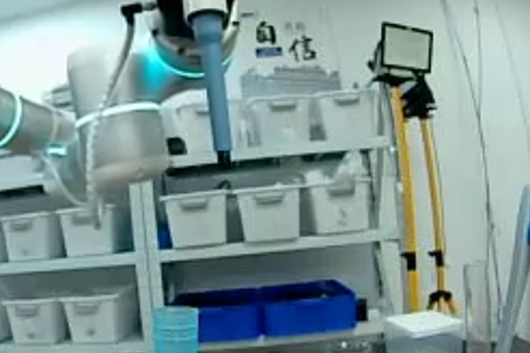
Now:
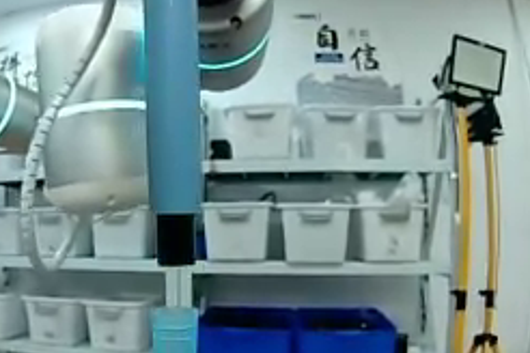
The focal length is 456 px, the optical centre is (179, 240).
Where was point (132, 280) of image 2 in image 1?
[105, 275]
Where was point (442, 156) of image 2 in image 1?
[381, 132]
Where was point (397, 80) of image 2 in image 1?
[334, 67]
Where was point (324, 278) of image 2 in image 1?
[281, 254]
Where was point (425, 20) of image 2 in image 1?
[357, 8]
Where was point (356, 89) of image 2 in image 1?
[296, 78]
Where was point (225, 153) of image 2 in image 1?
[180, 149]
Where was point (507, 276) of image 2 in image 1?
[453, 236]
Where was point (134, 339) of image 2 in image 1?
[113, 329]
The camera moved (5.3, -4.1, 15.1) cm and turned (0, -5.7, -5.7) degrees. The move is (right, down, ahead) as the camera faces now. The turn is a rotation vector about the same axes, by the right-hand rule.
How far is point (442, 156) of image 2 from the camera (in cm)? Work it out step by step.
In image 1: (381, 132)
Lens distortion: too large to triangulate
Depth ≈ 170.9 cm
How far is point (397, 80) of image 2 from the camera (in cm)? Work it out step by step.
In image 1: (334, 67)
Lens distortion: too large to triangulate
Depth ≈ 218.8 cm
